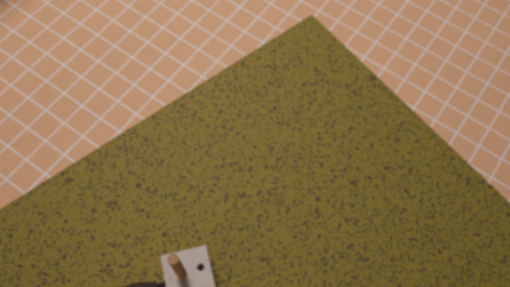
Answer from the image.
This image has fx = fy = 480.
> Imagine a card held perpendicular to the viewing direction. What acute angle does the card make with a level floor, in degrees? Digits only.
28
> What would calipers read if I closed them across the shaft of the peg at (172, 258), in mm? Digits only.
9
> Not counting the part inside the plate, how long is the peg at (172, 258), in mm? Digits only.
55
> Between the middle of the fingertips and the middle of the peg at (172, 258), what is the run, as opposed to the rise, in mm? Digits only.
101
